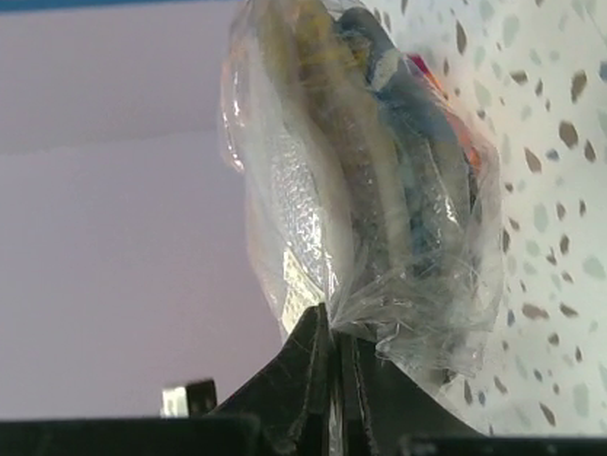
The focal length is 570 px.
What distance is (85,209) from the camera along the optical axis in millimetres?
900

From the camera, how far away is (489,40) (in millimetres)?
414

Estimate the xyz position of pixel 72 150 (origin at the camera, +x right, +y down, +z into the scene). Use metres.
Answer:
(-0.364, -0.121, 0.934)

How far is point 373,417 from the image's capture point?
0.079 metres

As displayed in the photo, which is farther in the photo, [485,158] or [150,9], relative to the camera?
[150,9]

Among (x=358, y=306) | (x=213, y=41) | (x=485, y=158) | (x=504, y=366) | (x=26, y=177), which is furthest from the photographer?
(x=26, y=177)

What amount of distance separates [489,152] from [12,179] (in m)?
0.751

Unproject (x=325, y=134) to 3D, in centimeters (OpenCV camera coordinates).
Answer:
(0.6, -2.3, 14.3)

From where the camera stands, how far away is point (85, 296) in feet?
2.775

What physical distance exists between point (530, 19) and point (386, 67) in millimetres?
266

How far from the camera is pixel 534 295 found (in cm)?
41.7

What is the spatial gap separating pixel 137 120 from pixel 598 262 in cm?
73.5

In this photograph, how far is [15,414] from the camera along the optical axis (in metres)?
0.768

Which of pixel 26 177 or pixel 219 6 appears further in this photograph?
pixel 26 177

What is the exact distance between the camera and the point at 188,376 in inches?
32.42

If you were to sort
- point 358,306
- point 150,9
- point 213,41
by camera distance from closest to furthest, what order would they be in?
point 358,306 → point 150,9 → point 213,41

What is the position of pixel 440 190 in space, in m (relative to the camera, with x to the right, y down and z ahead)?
(0.033, -0.009, 0.138)

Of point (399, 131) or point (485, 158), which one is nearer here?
point (399, 131)

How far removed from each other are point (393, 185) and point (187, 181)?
841 mm

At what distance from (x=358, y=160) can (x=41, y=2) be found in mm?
263

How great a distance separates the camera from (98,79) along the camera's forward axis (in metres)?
0.801

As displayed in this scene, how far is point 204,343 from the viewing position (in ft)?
2.777

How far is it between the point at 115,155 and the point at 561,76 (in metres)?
0.752
